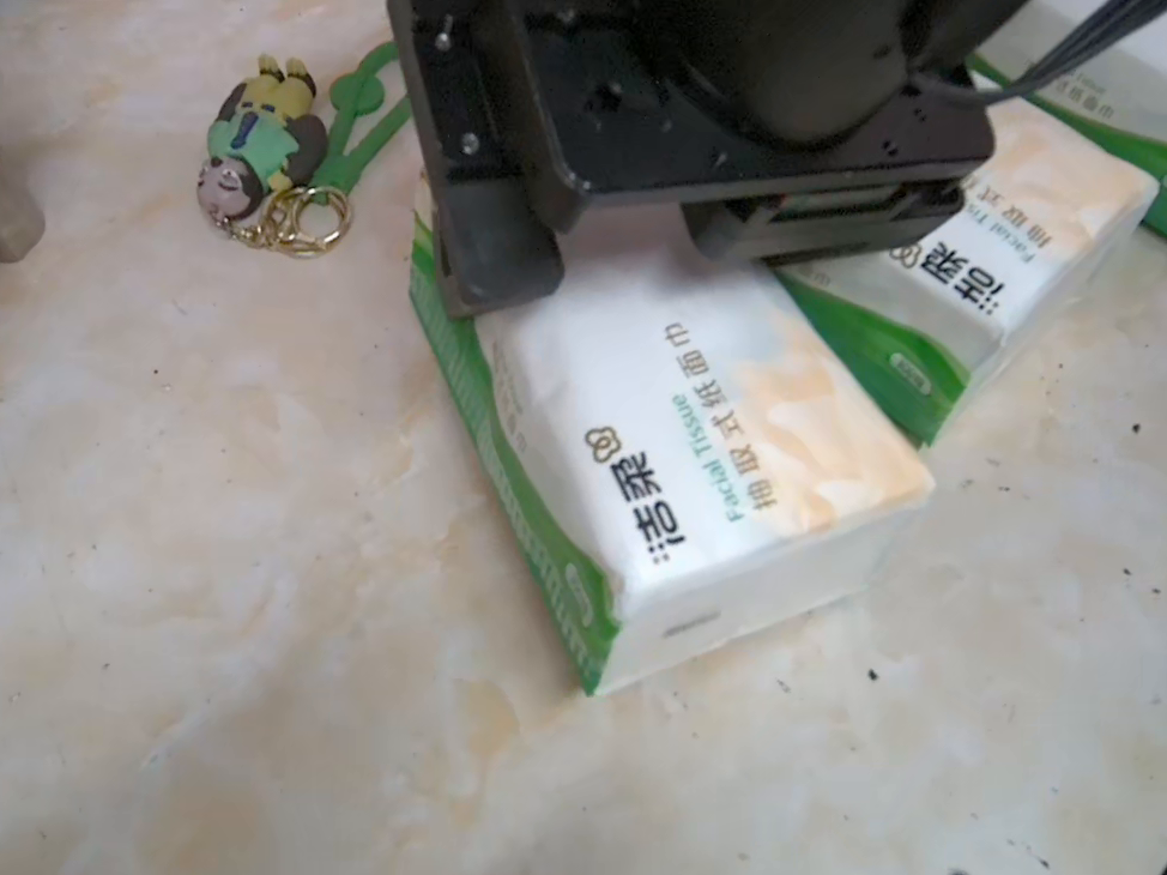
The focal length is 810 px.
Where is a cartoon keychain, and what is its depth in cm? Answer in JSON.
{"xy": [280, 169], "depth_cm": 28.9}
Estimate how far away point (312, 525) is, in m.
0.236
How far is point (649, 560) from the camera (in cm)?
16.0
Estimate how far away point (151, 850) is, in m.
0.192
